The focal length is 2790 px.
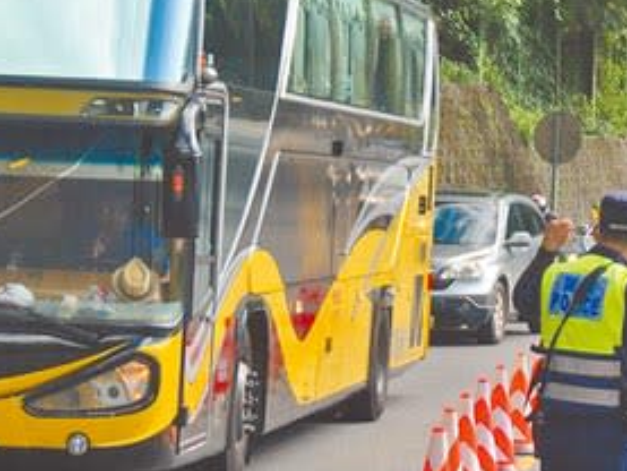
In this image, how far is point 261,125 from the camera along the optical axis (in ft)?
53.1

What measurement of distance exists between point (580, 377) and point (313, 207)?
886cm

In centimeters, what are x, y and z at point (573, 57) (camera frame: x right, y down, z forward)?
(494, -337, 5313)

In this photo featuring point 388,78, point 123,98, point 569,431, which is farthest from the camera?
point 388,78

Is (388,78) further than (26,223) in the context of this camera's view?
Yes

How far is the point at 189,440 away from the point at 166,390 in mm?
540

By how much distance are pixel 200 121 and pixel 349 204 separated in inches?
202

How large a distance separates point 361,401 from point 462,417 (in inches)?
256

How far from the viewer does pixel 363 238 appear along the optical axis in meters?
19.8

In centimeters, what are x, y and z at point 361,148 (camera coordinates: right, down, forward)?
(33, -61, 1956)

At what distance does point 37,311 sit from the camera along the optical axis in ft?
45.3

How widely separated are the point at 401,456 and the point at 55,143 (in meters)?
4.88

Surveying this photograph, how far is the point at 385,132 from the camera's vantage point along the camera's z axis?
67.8 ft

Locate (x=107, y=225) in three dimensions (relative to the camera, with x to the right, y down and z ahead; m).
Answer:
(-1.02, -0.05, 13.90)

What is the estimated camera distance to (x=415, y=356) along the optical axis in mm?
22543

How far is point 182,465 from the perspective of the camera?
1465 centimetres

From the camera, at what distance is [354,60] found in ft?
63.6

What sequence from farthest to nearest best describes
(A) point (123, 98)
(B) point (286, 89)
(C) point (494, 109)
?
(C) point (494, 109), (B) point (286, 89), (A) point (123, 98)

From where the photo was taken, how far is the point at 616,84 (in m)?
55.9

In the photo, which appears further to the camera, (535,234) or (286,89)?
(535,234)

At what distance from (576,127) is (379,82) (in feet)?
63.4

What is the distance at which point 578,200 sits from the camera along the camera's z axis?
5091 cm

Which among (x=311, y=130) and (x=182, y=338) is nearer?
(x=182, y=338)
